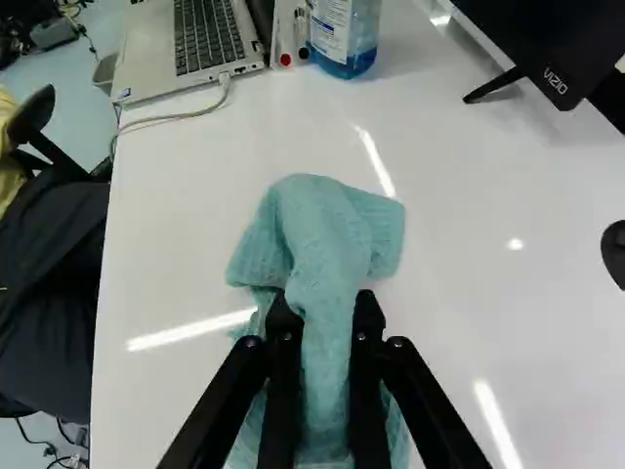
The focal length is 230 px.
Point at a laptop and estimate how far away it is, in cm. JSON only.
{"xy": [181, 43], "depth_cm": 36.2}
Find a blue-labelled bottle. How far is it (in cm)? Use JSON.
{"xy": [344, 24], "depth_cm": 26.4}
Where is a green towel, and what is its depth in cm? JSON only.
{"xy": [313, 222], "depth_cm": 13.2}
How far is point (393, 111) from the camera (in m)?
0.291
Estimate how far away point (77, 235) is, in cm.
45.5
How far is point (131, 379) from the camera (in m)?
0.187
